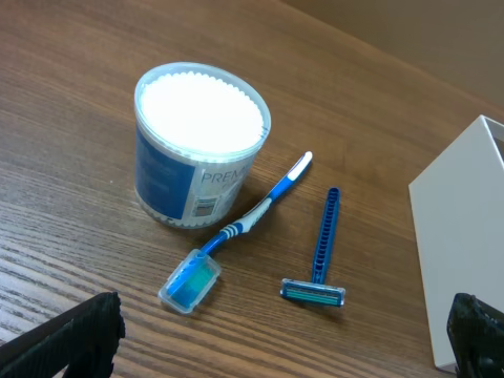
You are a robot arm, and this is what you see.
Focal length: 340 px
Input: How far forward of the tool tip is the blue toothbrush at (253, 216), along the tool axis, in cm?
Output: about 15.1 cm
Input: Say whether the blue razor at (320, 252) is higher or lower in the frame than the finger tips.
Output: higher
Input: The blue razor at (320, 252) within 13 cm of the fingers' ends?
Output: no
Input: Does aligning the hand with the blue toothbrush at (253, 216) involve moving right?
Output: no
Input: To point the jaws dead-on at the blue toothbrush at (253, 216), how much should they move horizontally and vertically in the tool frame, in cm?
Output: 2.6 cm left and 5.9 cm down
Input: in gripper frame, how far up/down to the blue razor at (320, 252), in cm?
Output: 8.7 cm down
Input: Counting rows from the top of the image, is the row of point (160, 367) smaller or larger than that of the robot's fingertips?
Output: larger
